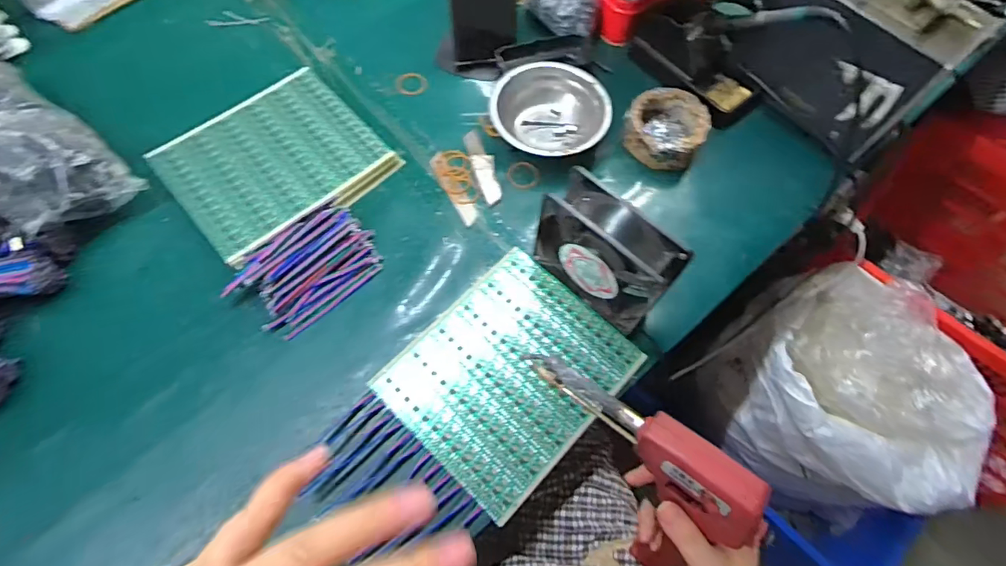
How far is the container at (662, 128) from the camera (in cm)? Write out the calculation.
Endpoints: (623, 127), (711, 127)
Real size ≈ 9.7 cm
Size in the image = 711 - 623 = 88 px
Focal length ≈ 480 px
Distance = focal length × real size / size in the image = 480 × 9.7 / 88 = 52.9 cm
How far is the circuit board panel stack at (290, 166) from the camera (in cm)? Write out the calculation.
Endpoints: (187, 214), (361, 119)
Real size ≈ 20.9 cm
Size in the image = √((361 - 187)² + (214 - 119)²) = 198 px
Distance = focal length × real size / size in the image = 480 × 20.9 / 198 = 50.7 cm
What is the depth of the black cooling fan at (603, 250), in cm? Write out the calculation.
Endpoints: (542, 198), (662, 295)
Real size ≈ 13.3 cm
Size in the image = √((662 - 542)² + (295 - 198)²) = 154 px
Distance = focal length × real size / size in the image = 480 × 13.3 / 154 = 41.5 cm
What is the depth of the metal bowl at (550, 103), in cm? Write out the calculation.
Endpoints: (488, 109), (612, 109)
Real size ≈ 13.6 cm
Size in the image = 612 - 488 = 124 px
Distance = focal length × real size / size in the image = 480 × 13.6 / 124 = 52.6 cm
